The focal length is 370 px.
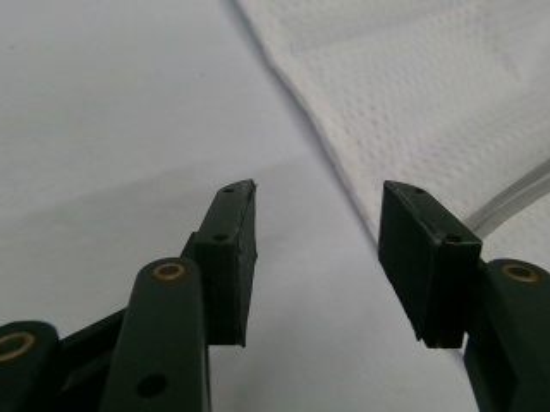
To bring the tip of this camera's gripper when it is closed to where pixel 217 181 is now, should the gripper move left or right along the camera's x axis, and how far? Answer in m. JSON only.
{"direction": "left", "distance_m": 0.034}

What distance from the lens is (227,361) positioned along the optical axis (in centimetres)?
12.2

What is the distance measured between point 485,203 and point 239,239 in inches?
5.43

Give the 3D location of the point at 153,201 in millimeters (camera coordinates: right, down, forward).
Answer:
(-43, -2, 133)

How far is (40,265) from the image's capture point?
118 millimetres

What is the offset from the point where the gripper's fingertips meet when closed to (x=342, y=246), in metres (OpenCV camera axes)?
(0.014, 0.009, 0.034)

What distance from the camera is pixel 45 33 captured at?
0.471 ft

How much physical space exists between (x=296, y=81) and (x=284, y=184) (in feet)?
0.165

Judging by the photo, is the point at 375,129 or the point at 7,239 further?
the point at 375,129

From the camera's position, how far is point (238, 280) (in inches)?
3.14

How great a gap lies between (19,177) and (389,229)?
120mm

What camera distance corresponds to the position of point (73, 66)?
0.467ft

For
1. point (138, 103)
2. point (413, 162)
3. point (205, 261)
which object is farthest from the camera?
point (413, 162)

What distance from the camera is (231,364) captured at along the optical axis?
0.401 ft

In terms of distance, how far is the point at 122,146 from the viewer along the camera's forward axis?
0.449 ft

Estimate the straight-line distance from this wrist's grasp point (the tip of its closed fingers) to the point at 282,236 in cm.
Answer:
3.1

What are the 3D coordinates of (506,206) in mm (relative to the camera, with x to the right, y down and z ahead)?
(110, 0, 174)

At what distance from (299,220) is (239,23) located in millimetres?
96

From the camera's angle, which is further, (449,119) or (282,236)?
(449,119)

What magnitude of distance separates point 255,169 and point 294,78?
4.9cm

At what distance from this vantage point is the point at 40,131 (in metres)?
0.131

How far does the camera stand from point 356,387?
0.130 metres

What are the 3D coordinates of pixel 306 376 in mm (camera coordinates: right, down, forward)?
(11, 59, 127)

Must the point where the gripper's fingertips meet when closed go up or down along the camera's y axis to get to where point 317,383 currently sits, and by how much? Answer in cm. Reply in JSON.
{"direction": "down", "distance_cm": 5.5}

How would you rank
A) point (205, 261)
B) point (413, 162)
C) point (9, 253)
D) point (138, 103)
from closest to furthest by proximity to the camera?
point (205, 261), point (9, 253), point (138, 103), point (413, 162)
